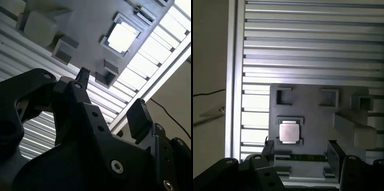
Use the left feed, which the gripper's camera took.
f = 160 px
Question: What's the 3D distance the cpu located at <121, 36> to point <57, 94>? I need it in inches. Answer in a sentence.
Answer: The estimated distance from point <57, 94> to the cpu located at <121, 36> is 8.9 in.

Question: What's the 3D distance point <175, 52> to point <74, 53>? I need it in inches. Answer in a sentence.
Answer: The estimated distance from point <74, 53> to point <175, 52> is 8.3 in.

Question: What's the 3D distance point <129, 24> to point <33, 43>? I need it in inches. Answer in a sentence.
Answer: The estimated distance from point <33, 43> to point <129, 24> is 7.5 in.

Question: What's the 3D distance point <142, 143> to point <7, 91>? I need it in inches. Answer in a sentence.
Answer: The estimated distance from point <7, 91> to point <142, 143> is 3.4 in.

